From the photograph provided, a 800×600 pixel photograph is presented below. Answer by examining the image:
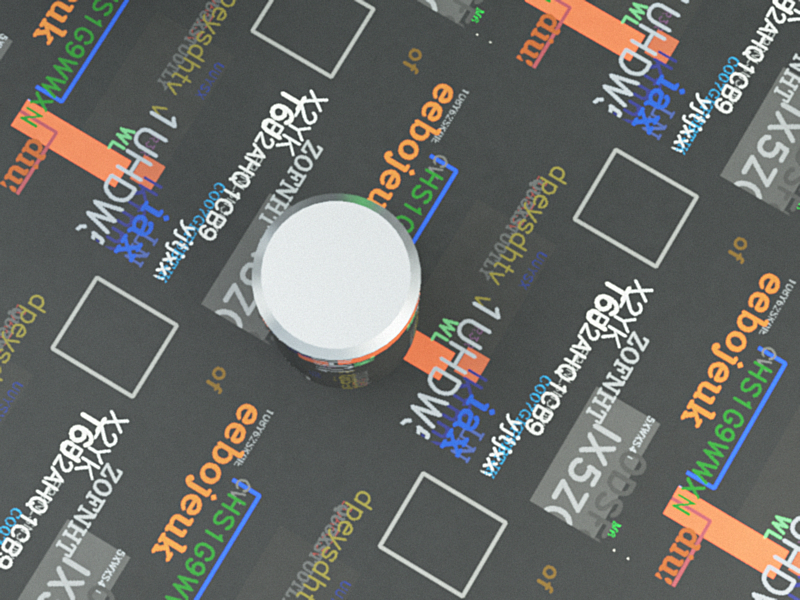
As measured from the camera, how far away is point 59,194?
33.54 inches

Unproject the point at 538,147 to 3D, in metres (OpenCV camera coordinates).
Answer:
(0.064, -0.070, 0.855)

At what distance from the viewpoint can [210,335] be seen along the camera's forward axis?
0.843 metres

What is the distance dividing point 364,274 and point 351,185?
13.7 cm

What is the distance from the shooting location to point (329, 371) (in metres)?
0.765

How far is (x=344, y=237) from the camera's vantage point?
72.5cm

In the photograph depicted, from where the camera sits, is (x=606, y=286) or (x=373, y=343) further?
(x=606, y=286)

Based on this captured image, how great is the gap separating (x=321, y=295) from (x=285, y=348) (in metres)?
0.038

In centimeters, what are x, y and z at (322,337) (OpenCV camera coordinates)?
(-3.0, 1.4, 72.0)

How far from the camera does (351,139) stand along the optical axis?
0.856 m

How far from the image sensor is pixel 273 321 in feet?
2.368

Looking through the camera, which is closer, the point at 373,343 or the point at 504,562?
the point at 373,343

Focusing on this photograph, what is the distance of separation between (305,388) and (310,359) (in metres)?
0.106

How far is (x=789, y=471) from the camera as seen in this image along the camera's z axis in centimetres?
83.4

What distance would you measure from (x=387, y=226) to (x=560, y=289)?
145 mm

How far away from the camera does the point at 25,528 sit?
830 millimetres

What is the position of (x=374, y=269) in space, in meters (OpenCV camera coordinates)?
(-0.010, -0.012, 0.723)

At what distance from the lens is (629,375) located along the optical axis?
840mm

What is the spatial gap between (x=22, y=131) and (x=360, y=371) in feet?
0.681

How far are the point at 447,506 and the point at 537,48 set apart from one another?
0.706ft
